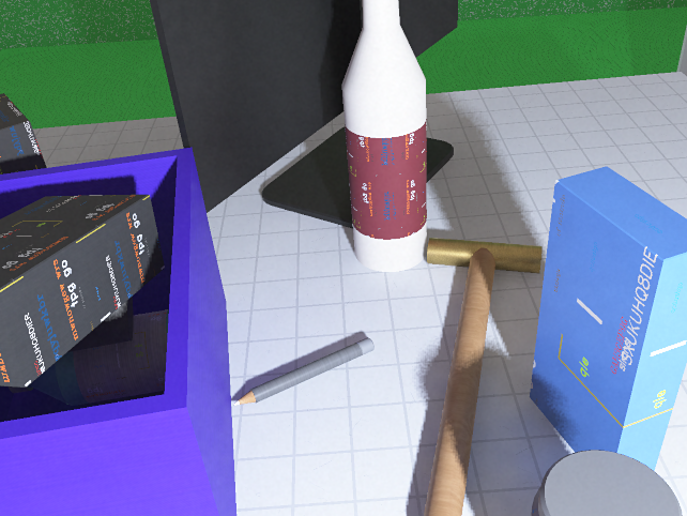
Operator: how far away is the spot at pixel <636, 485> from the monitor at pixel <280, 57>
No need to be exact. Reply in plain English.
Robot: Looks like 49cm.
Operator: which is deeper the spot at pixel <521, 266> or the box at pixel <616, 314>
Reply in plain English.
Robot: It's the spot at pixel <521, 266>.
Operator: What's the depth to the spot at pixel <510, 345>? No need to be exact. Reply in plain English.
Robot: 62cm from the camera.
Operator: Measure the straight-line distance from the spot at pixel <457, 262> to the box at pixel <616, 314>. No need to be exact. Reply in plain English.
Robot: Straight line: 28cm.
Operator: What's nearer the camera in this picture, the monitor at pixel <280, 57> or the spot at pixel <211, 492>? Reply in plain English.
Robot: The spot at pixel <211, 492> is nearer.
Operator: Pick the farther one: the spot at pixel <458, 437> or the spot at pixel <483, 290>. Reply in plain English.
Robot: The spot at pixel <483, 290>, I'd say.
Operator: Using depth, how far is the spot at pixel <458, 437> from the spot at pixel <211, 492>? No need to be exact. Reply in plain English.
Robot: Estimated: 19cm.
